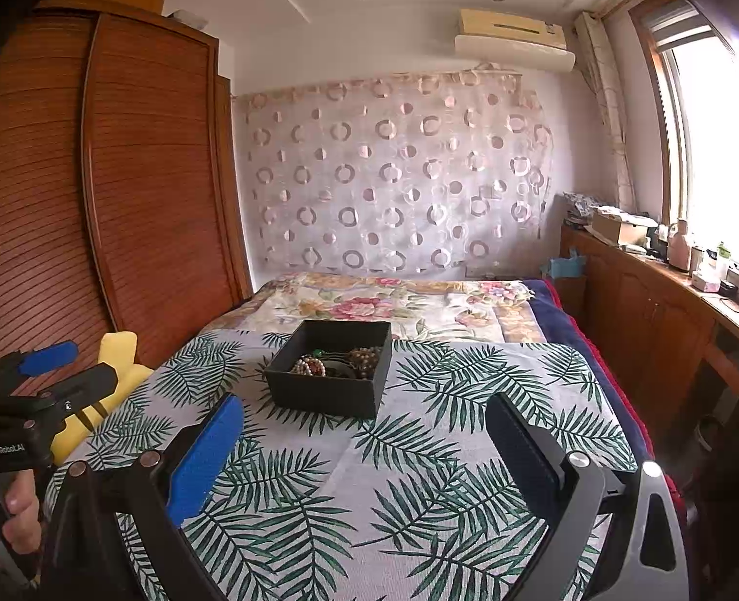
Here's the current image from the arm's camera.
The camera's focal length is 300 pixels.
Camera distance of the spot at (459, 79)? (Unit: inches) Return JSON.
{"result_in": 62.9}
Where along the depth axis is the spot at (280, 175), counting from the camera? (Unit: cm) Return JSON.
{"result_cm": 208.6}
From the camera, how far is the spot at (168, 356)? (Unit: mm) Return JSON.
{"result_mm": 956}
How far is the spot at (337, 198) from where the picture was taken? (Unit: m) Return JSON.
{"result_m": 2.098}
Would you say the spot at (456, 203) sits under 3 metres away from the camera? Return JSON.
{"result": true}
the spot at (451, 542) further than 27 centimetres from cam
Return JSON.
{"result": false}
